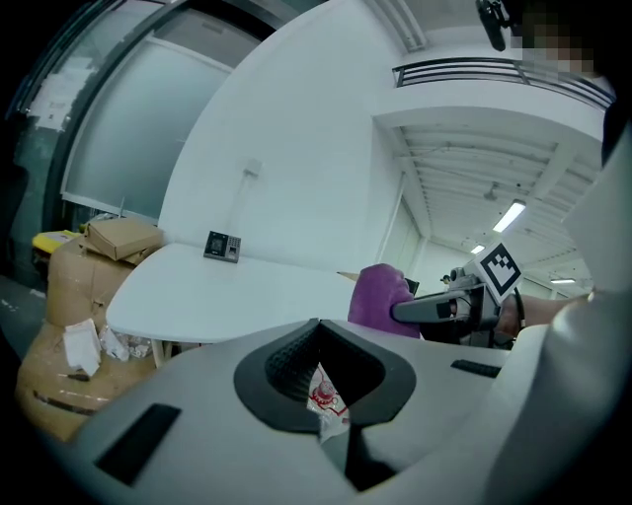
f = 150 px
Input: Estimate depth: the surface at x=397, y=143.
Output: 152cm.
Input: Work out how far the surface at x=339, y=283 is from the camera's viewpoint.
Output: 95cm.
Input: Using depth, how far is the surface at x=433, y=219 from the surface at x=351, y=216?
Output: 398cm.
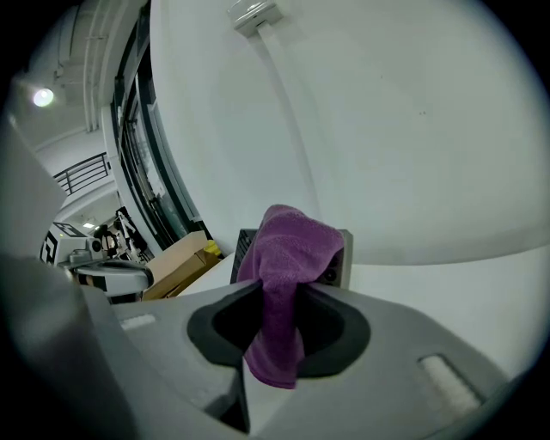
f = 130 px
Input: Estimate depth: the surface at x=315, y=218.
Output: 24cm.
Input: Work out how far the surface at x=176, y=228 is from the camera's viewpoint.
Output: 146cm.
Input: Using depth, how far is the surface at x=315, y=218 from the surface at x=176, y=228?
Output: 184cm.
